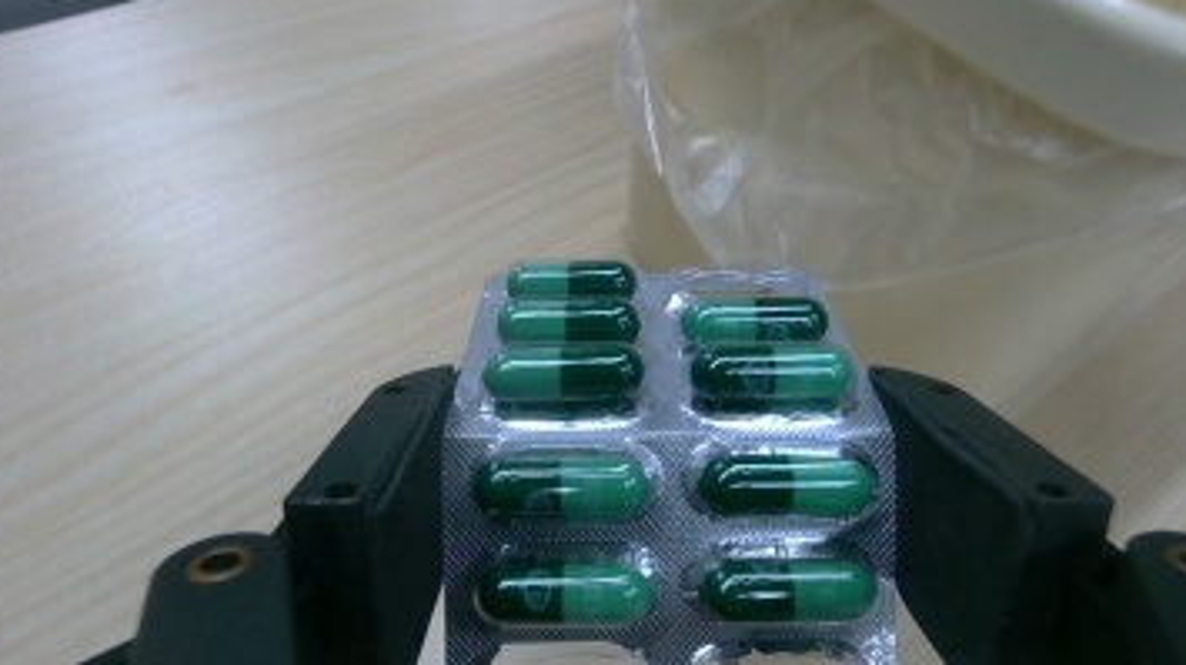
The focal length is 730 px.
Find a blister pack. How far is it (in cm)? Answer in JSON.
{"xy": [669, 446], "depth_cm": 8.4}
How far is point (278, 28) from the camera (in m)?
0.355
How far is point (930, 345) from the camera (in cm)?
18.6
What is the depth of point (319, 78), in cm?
33.2
